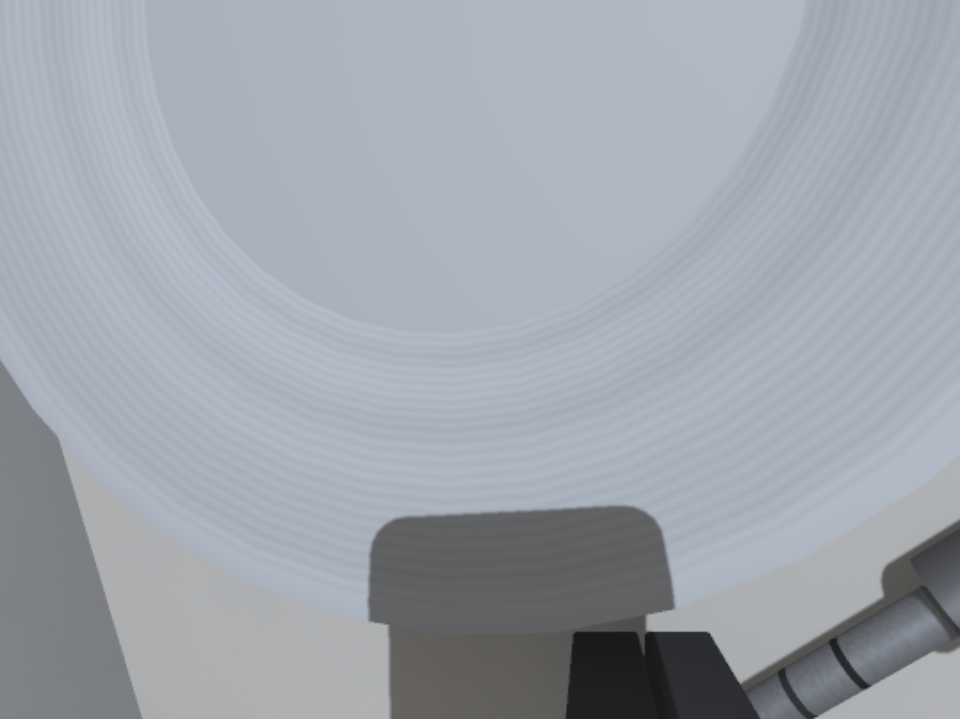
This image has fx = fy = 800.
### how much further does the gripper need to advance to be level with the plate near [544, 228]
Around 0.014 m

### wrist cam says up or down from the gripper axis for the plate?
Up

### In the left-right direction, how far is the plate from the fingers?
0.014 m to the left

